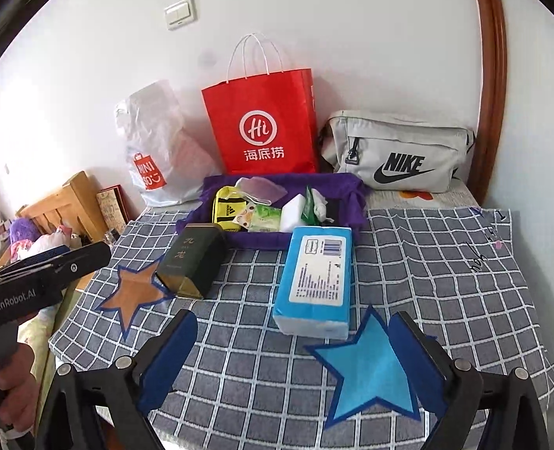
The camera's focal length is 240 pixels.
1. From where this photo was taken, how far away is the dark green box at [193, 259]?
Depth: 35.7 centimeters.
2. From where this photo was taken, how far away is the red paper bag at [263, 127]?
Depth: 50.8 centimeters.
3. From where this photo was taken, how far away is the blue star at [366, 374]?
Depth: 23.2 centimeters.
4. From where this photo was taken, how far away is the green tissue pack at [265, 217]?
Depth: 45.7 centimeters.
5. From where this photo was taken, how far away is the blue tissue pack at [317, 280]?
Depth: 29.2 centimeters.
